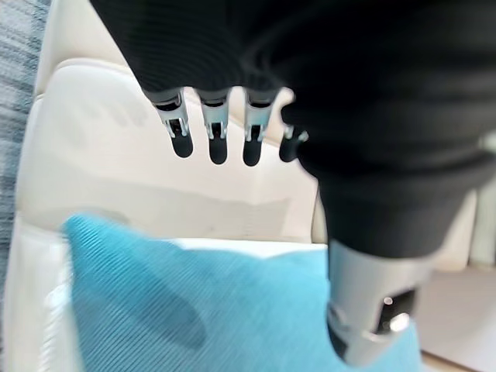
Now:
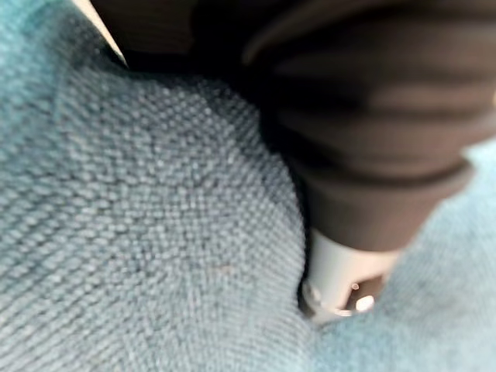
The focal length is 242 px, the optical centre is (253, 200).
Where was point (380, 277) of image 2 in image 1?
on the gripper
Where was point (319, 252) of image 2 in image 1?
on the gripper
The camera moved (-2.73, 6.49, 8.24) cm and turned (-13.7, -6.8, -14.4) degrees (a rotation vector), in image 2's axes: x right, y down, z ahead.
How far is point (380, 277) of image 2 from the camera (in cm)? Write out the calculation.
Same point in image 1: it moves with the camera, so can't triangulate
Depth by eye ≈ 6.5 cm
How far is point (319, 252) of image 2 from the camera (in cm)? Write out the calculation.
Same point in image 1: it moves with the camera, so can't triangulate
Depth by eye ≈ 6.5 cm
